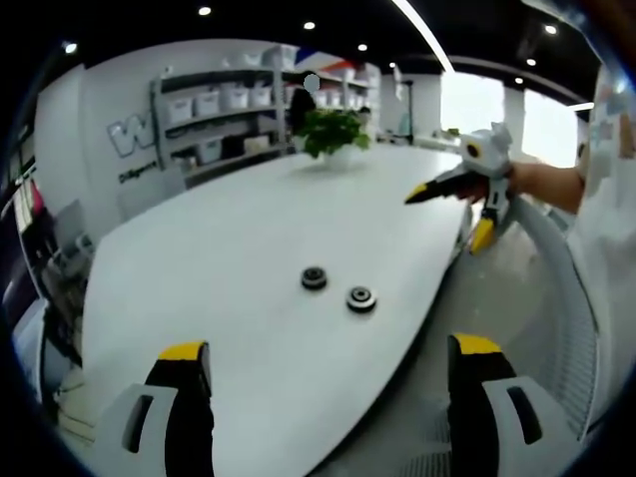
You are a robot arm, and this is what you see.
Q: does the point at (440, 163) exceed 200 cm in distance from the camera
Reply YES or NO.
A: NO
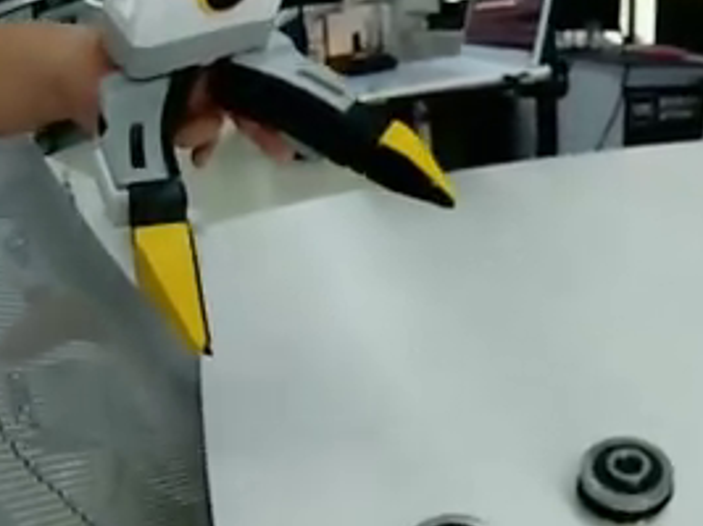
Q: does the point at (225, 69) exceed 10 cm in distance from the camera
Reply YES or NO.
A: YES
